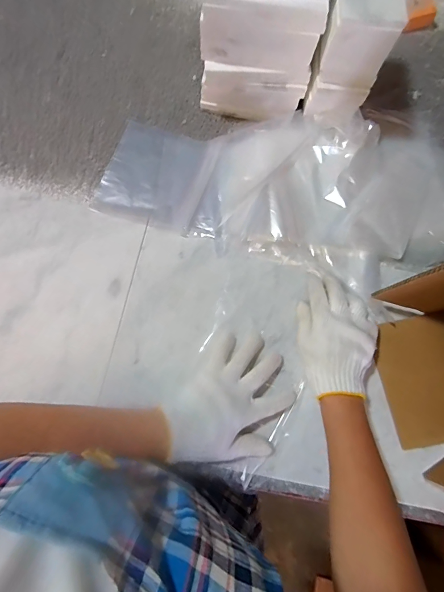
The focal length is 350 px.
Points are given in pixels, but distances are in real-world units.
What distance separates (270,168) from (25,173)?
0.371 meters

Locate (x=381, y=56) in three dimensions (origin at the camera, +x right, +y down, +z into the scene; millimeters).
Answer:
(204, -307, 430)

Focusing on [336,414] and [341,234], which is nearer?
[336,414]

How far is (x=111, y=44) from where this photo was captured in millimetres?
605

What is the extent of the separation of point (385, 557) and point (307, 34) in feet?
1.849

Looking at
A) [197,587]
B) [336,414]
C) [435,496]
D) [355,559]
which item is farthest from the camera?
[435,496]

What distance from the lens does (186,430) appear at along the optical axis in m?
0.402

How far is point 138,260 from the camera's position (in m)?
0.500

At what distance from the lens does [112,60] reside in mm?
601

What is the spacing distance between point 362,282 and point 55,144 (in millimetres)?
516

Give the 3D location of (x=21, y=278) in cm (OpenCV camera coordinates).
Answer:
(-27.3, -2.4, 48.8)

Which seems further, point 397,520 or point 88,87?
point 88,87

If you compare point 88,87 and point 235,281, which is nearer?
point 235,281

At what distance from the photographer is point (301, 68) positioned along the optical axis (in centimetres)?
48.0

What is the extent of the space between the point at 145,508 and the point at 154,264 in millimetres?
329

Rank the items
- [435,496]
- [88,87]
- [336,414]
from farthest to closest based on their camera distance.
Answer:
[88,87]
[435,496]
[336,414]

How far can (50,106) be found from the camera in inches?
22.42

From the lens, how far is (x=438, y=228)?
0.534 metres

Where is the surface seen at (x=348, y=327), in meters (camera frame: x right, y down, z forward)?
(0.155, 0.038, 0.435)

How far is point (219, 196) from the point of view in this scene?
52.7 cm

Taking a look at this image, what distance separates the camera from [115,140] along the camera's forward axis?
0.557 m

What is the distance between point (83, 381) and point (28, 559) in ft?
1.027

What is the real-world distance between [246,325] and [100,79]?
485 mm
